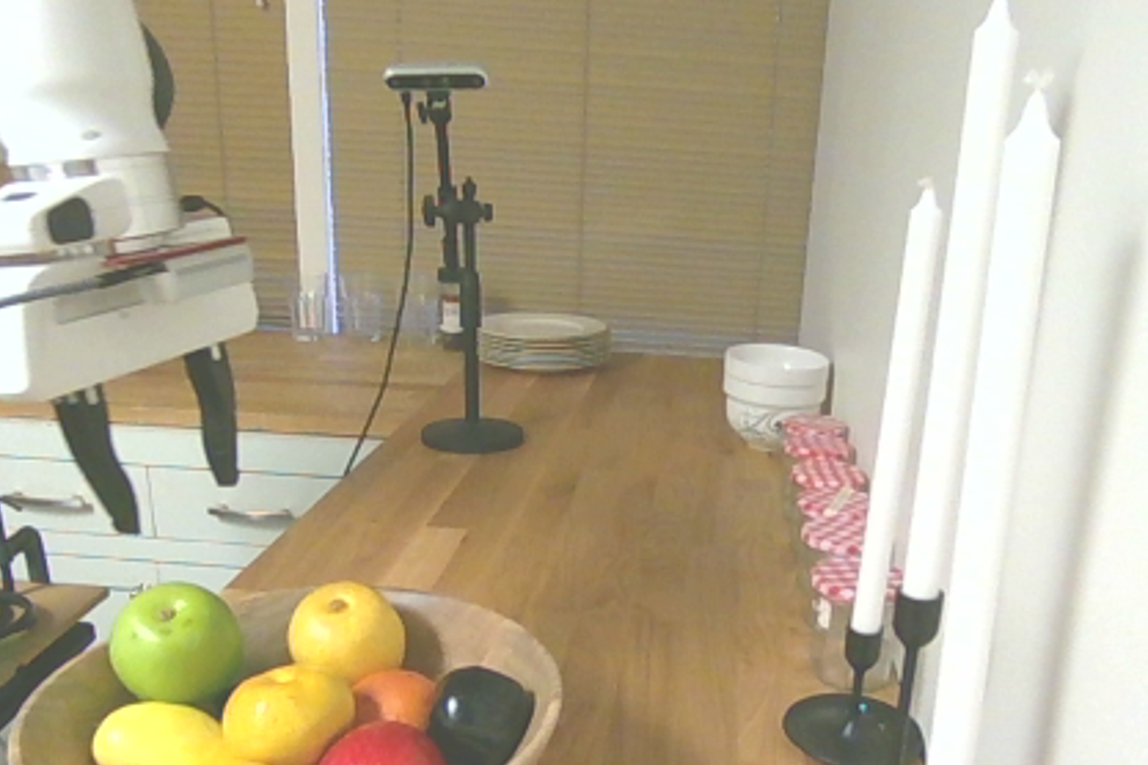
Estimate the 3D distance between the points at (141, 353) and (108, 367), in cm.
2.6
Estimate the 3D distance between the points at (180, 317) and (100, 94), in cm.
14.1
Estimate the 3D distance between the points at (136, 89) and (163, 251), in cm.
9.3
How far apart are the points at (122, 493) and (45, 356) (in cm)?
10.0
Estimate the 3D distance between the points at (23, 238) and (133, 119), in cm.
10.0
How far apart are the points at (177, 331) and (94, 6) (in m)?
0.190
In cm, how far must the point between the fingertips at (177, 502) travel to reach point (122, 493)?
5.7
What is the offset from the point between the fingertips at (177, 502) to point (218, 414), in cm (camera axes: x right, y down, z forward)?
2.0, -6.0, 1.8
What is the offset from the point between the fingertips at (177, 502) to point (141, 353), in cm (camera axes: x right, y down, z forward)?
0.1, -9.2, -5.5
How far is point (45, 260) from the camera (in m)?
0.584
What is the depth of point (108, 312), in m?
0.634
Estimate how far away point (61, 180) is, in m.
0.601
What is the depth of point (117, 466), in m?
0.652
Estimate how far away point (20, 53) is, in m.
0.580
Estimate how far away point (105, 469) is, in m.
0.648
